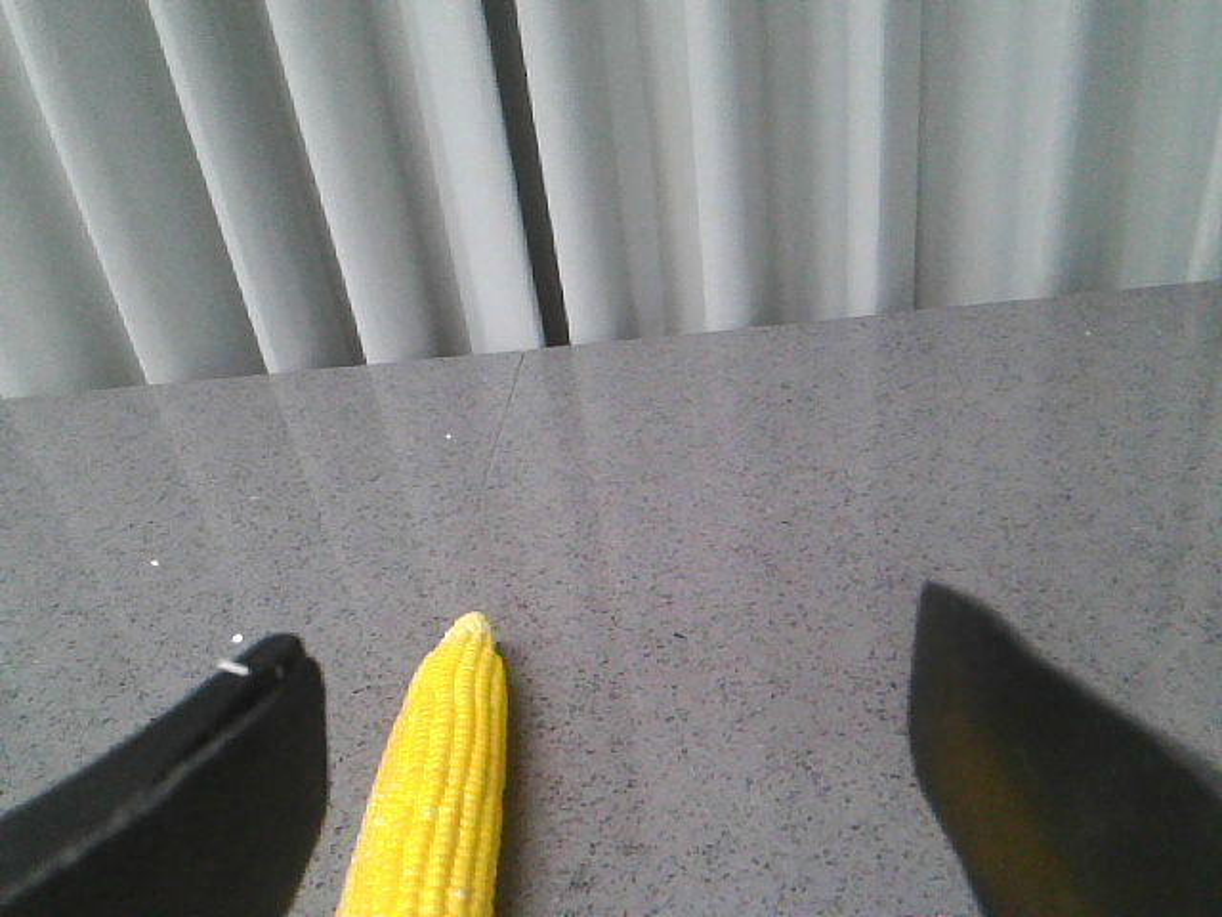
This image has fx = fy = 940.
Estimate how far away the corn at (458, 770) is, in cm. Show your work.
Actual span ≈ 4.5 cm
Edges: (382, 762), (503, 775)
Span in the image = √((503 - 382)² + (775 - 762)²) = 122 px
Distance from the camera = focal length × actual span / span in the image = 940 × 4.5 / 122 = 34.7 cm
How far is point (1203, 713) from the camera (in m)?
0.377
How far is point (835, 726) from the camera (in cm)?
39.4
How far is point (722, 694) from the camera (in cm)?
41.9
